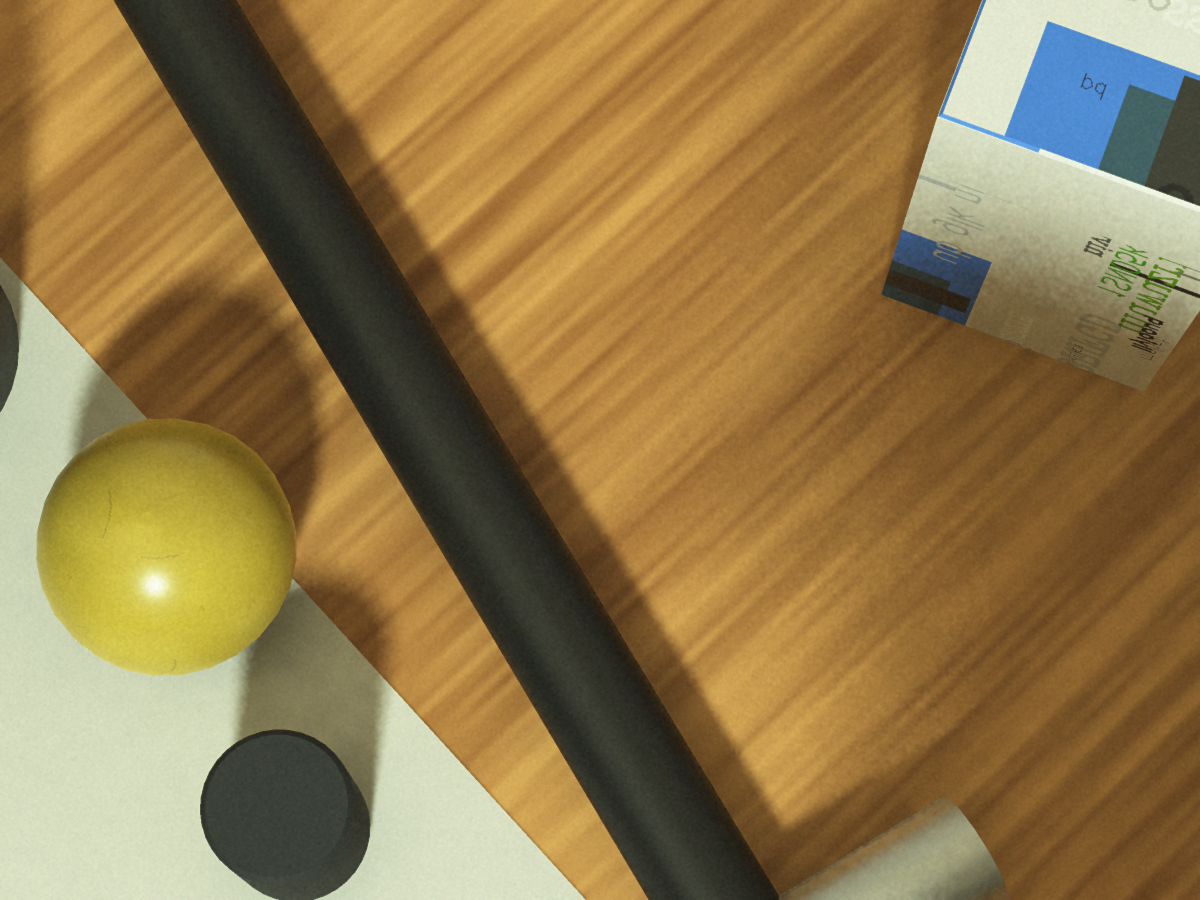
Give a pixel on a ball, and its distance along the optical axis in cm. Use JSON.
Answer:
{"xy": [166, 547], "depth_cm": 61.1}

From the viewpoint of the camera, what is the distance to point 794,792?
65.5 centimetres

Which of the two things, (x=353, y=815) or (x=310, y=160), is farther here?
(x=310, y=160)

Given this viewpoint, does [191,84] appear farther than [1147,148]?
Yes

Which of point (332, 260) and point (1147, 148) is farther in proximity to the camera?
point (332, 260)

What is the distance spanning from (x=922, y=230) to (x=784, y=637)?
0.329 feet

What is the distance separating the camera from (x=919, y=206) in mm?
617

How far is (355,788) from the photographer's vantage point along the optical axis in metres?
0.623

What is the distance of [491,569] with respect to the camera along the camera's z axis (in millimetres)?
642

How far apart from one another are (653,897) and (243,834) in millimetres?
91

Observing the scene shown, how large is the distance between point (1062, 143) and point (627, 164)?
0.152m

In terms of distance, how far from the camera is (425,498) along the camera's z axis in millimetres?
650

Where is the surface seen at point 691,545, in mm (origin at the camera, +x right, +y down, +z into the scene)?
(21, 22, 669)

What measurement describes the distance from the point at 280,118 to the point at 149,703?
0.451 feet

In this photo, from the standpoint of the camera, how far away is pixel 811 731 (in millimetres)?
658

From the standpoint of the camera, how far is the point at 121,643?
0.621 metres

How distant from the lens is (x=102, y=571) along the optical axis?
613 mm

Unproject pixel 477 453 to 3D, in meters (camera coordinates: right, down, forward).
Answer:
(-0.027, 0.001, 0.649)
